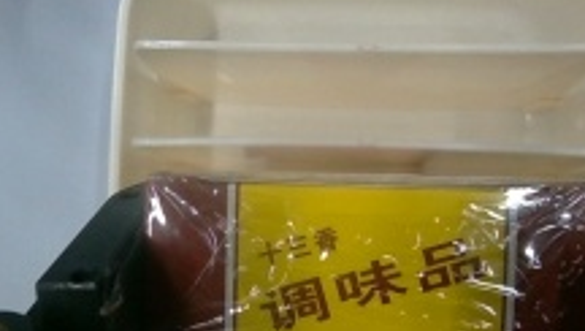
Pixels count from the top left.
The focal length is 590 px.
Need the farther of the spot at (31,12) and the spot at (123,47) from the camera. Format: JSON

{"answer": "spot at (31,12)"}

Need the farther of the spot at (526,85) and the spot at (345,131) from the camera. Format: JSON

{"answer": "spot at (345,131)"}

Need the farther of the spot at (475,299) and the spot at (71,150) from the camera. Format: JSON

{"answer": "spot at (71,150)"}

Give the depth of the spot at (66,120) relative to the camera. Use inches. Roughly is fine. Format: JSON

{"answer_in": 9}

I need the actual distance from the spot at (526,85) to the spot at (475,299), not the on-screen one. Use inches. Roughly is fine. Format: JSON

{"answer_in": 5}

